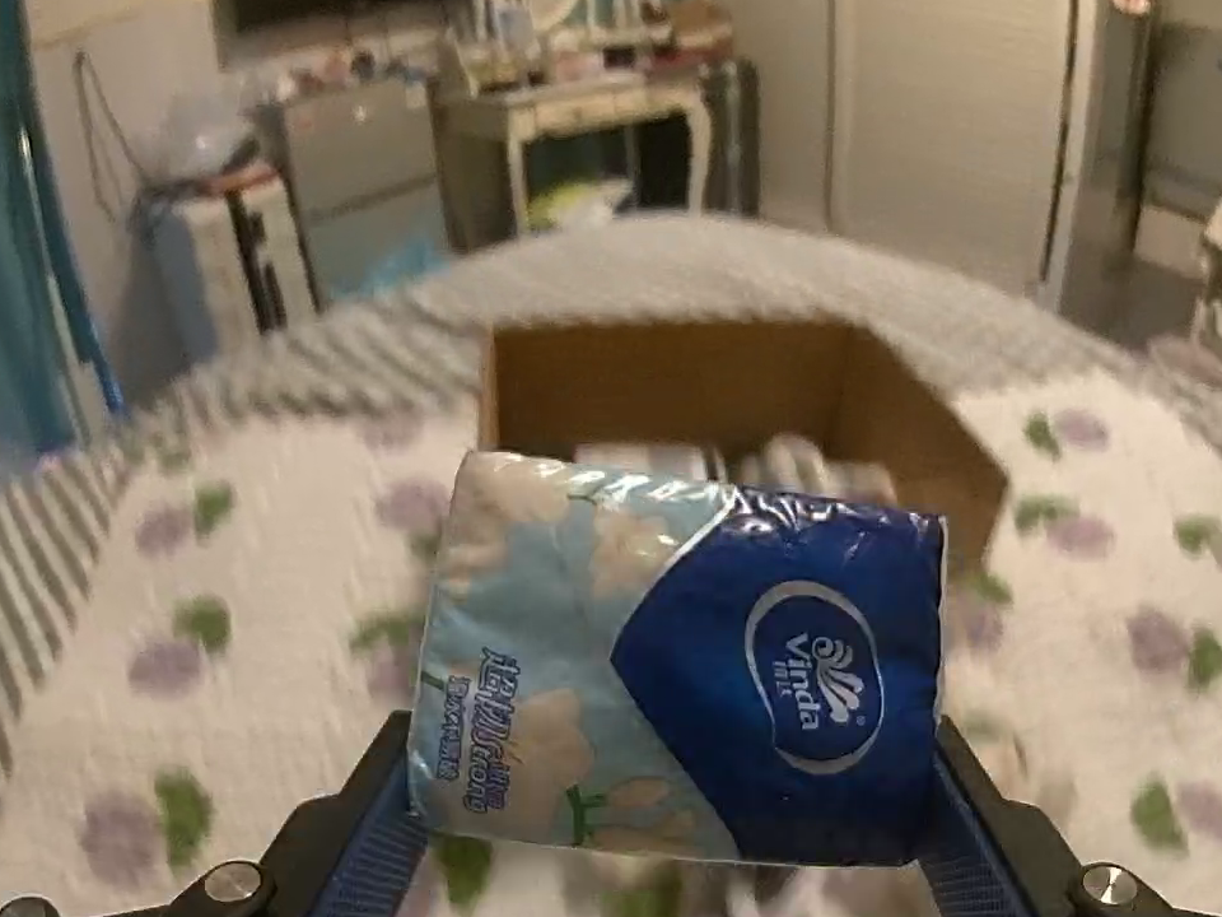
Operator: Would the robot find the blue-and-white tissue pack narrow enough for its fingers, which open to 100 mm?
Robot: yes
Operator: is the blue-and-white tissue pack farther from the camera than the cardboard box @ (733, 389) or closer? one word please
Robot: closer
Operator: Which way does the cardboard box @ (733, 389) have to go in the picture to reach the blue-and-white tissue pack? Up or down?
Robot: down
